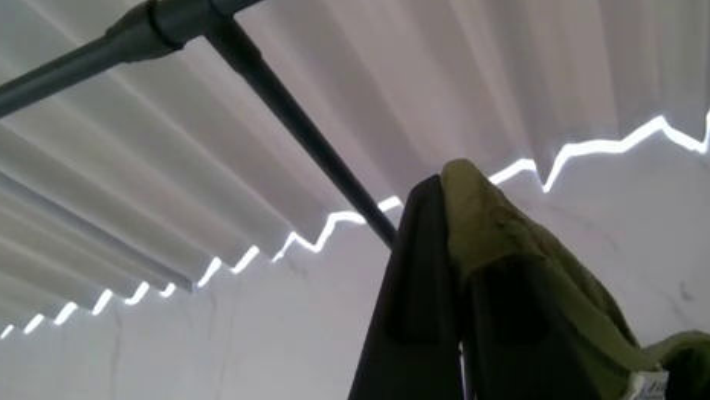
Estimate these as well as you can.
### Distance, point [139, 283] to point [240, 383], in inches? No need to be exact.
25 in

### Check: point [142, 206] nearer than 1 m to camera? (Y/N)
N

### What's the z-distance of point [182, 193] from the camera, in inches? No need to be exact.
61 in

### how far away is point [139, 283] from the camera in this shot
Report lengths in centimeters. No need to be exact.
193 cm

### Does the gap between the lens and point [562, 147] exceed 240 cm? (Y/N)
N

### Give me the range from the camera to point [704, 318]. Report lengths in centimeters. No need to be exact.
105 cm

